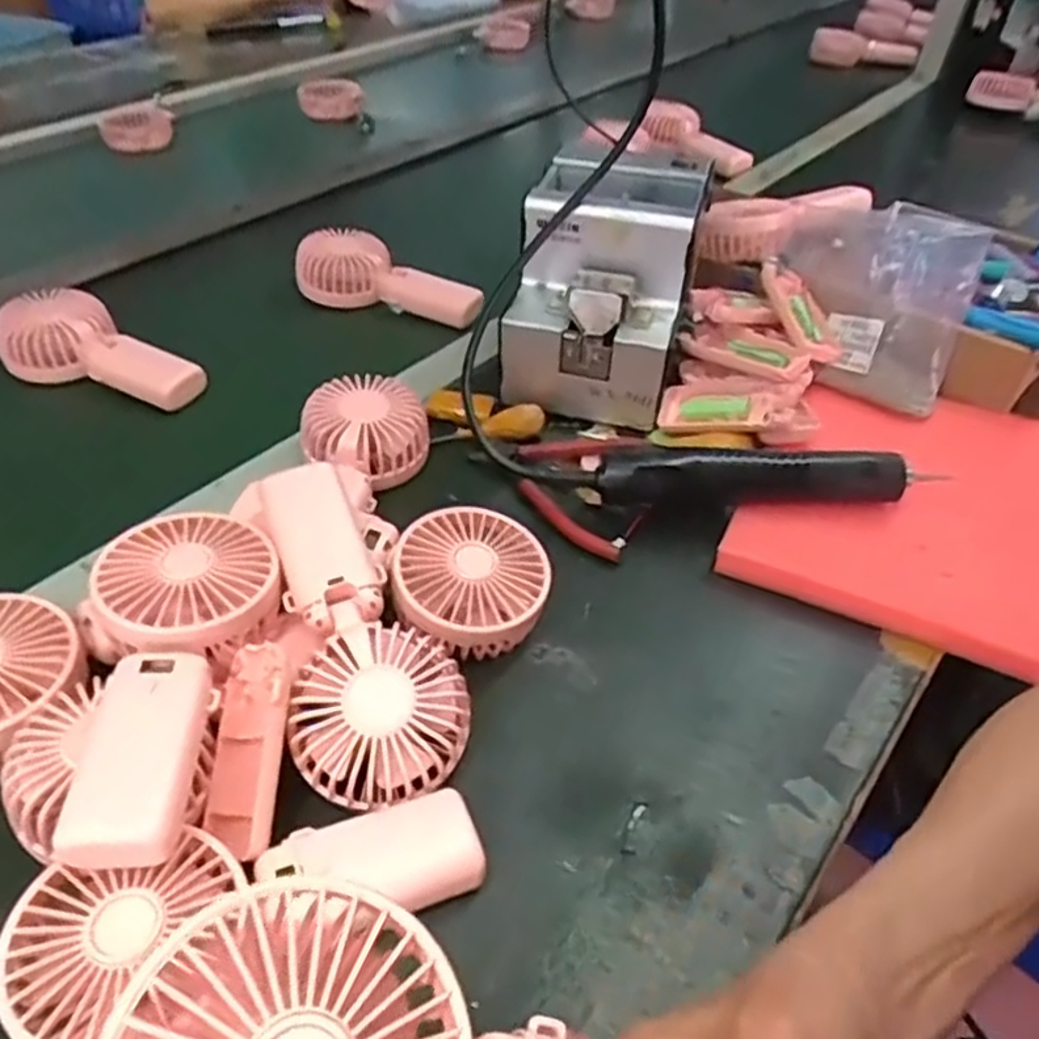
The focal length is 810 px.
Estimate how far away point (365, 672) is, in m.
0.401
